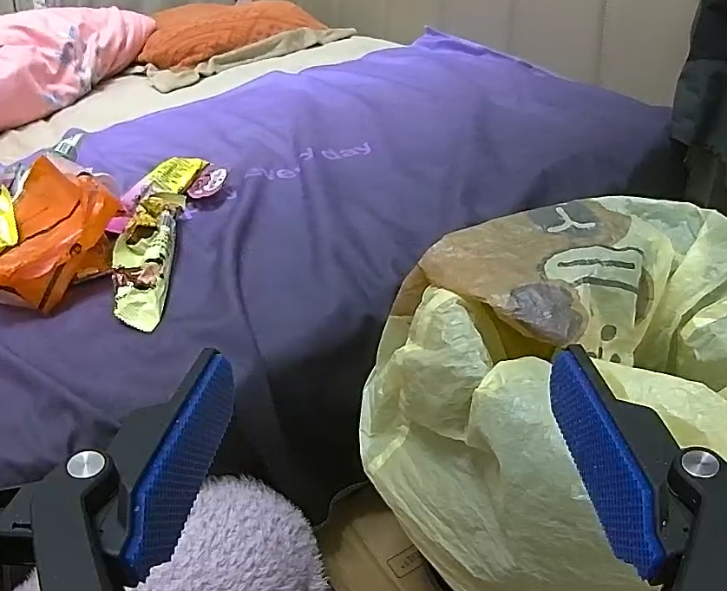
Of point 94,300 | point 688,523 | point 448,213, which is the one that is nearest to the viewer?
point 688,523

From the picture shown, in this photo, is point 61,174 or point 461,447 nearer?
point 461,447

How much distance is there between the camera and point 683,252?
27.0 centimetres

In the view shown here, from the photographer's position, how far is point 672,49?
2.004ft

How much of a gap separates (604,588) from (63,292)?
396mm

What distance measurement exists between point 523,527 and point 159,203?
1.251 ft

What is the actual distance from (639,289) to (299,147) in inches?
16.89

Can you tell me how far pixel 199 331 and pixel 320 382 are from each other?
0.284ft

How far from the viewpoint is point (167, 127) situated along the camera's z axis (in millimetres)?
700

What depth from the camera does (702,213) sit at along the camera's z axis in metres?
0.284

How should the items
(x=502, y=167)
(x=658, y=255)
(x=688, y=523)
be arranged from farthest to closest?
(x=502, y=167)
(x=658, y=255)
(x=688, y=523)

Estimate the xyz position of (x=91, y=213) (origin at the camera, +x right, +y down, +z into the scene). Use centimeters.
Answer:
(-21.6, -5.9, 38.2)

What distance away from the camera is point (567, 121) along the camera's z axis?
579 millimetres

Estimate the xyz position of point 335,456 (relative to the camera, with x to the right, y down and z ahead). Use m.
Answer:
(-0.021, 0.117, 0.378)

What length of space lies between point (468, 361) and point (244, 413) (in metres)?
0.156

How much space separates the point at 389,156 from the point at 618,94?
39.0 cm

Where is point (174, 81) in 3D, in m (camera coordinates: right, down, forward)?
(-0.360, -0.390, 0.904)

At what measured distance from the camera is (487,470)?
0.222m

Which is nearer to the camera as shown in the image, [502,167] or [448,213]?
[448,213]

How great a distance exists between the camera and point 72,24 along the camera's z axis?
34.84 inches

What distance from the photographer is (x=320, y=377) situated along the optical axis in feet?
1.141

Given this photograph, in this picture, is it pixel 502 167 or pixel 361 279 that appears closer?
pixel 361 279

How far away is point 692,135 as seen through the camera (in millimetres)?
543
